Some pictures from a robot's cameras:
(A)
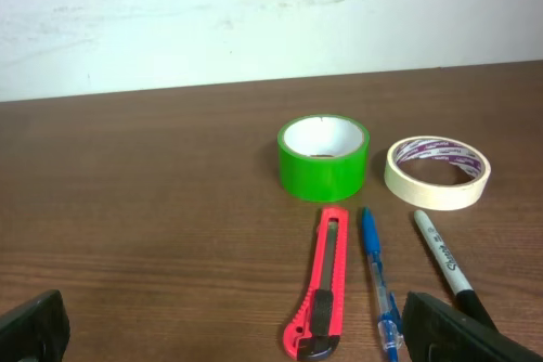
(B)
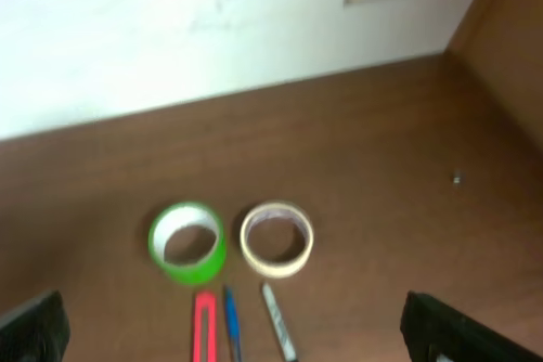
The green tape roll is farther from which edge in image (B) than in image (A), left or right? Right
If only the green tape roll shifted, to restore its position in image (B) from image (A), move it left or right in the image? Left
